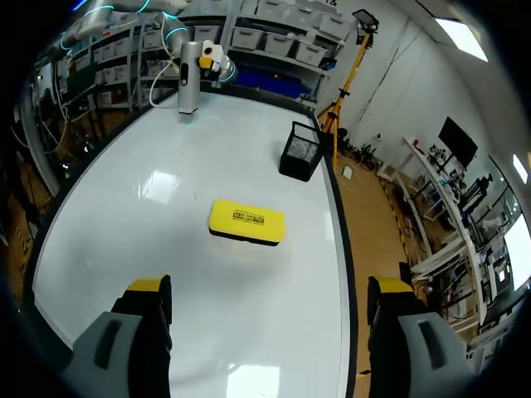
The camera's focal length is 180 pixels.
the yellow eraser at pixel [235, 220] size along longest axis: 11.1 cm
the yellow eraser at pixel [235, 220] z-depth: 25.2 cm
